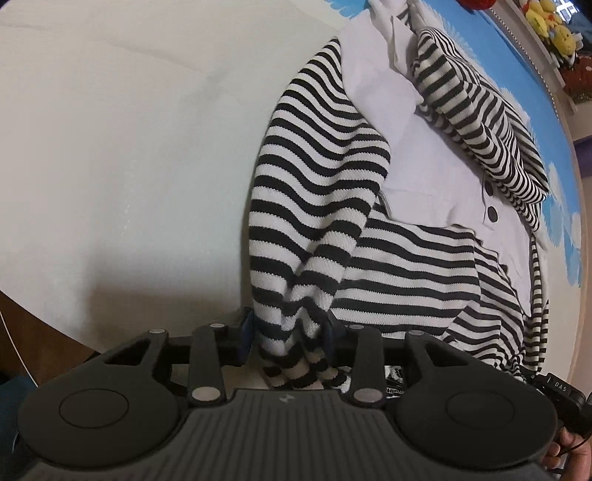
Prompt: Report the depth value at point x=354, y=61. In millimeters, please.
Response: I'd say 209 mm.

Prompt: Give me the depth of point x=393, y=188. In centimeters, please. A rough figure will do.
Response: 20 cm from the camera.

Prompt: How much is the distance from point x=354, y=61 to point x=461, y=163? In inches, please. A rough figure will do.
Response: Estimated: 6 in.

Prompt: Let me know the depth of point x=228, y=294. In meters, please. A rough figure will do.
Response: The depth is 0.16 m.

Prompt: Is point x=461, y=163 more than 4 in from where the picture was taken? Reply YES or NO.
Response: YES.

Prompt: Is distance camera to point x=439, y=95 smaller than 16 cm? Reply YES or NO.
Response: NO.

